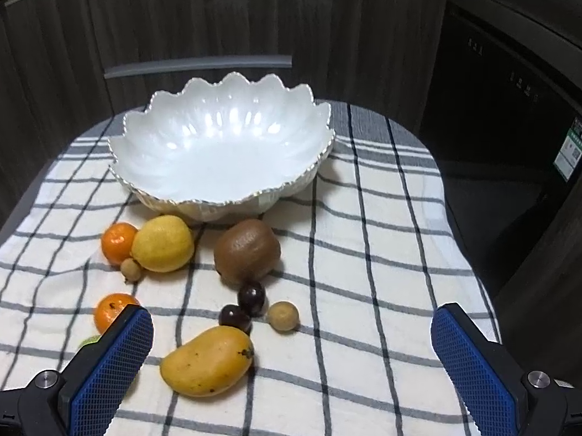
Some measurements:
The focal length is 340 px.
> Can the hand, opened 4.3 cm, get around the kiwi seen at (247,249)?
no
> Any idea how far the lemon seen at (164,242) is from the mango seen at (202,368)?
13 cm
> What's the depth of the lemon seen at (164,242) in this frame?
30 cm
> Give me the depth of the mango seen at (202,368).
23 cm
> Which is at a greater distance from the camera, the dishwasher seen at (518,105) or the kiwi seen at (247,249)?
the dishwasher
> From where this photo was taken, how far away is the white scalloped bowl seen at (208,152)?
46 cm
